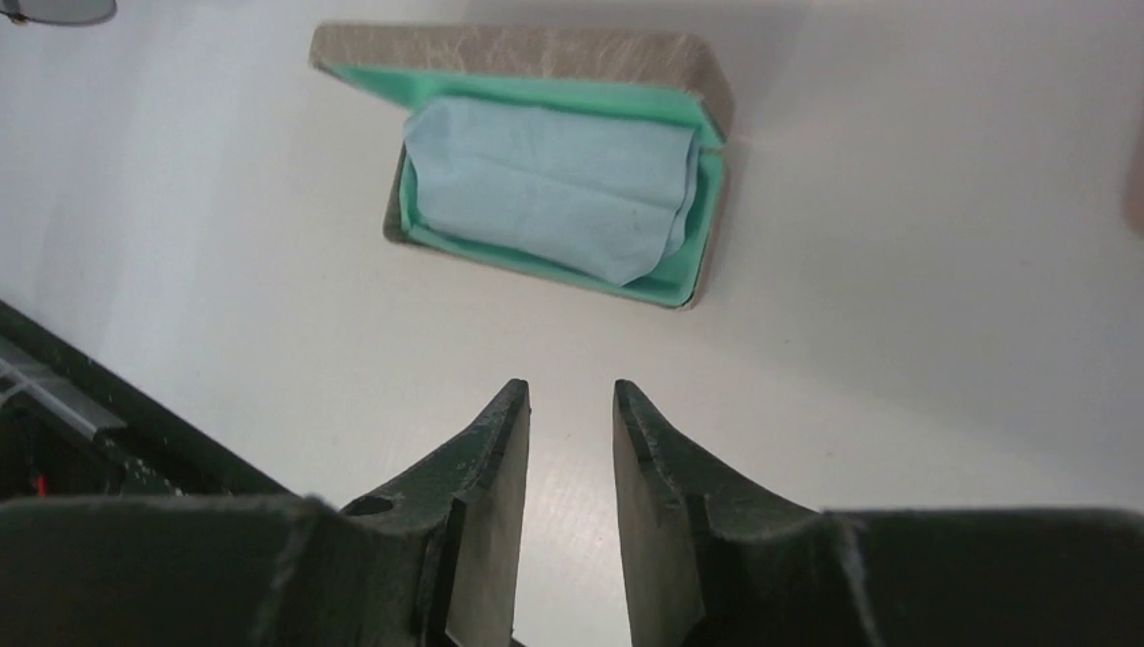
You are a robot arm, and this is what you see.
Prompt: Determine whether the light blue cloth @ <557, 185> is narrower than 10 cm.
A) No
B) Yes
Response: B

